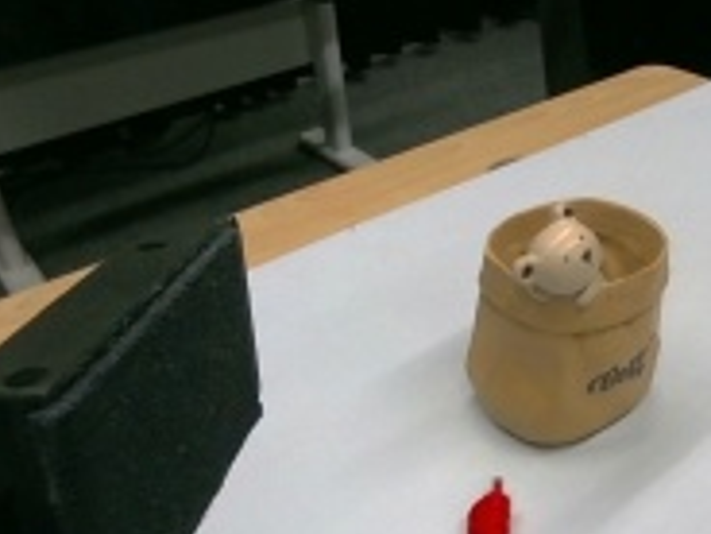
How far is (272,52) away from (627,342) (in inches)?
69.75

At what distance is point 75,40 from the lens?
211.4cm

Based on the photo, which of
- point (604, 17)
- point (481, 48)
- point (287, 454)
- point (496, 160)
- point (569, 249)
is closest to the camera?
point (569, 249)

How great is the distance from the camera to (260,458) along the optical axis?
1.186 ft

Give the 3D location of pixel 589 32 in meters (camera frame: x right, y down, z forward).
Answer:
(0.458, -0.461, 1.605)

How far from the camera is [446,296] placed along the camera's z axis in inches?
17.50

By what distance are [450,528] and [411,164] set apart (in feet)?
1.167

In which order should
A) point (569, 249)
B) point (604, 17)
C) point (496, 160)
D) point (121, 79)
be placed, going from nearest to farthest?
point (569, 249)
point (496, 160)
point (604, 17)
point (121, 79)

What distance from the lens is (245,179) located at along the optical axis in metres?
2.117

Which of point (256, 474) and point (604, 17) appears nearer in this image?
point (256, 474)

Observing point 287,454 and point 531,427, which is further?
point 287,454

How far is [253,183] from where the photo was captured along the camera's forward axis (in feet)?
6.885

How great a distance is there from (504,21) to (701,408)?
9.050 ft

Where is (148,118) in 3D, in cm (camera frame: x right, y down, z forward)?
(-51.9, -38.5, 234.0)

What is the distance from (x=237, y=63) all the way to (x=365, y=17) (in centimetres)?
74.8

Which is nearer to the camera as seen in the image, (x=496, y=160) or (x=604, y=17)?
(x=496, y=160)

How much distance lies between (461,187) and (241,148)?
5.866 feet

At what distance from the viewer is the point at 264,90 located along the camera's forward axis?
251.5cm

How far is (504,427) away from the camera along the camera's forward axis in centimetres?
34.5

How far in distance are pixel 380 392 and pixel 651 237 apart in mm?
141

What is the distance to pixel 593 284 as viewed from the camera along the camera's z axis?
0.297m

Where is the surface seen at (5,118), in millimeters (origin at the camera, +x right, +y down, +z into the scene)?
(-644, -279, 1750)

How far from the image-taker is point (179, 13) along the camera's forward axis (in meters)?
2.222
